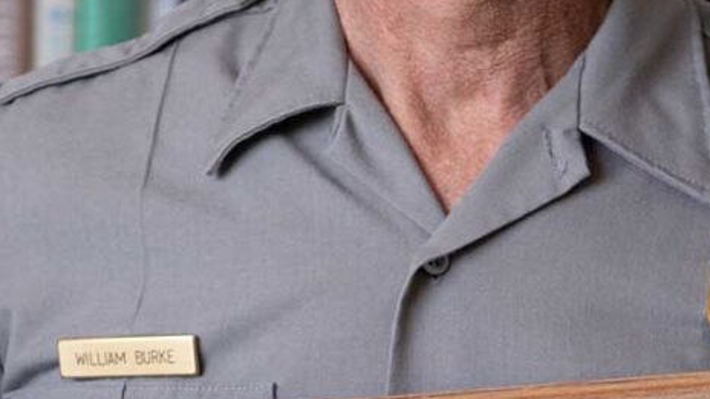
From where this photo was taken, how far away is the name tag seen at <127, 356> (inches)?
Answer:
54.3
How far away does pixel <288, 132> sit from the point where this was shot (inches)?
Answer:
54.8
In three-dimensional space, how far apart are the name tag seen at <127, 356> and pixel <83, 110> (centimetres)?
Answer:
13.5
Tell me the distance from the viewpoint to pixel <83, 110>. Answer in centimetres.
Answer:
143.1
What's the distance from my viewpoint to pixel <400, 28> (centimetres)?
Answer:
138.1
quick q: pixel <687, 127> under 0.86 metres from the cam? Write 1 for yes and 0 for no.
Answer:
0
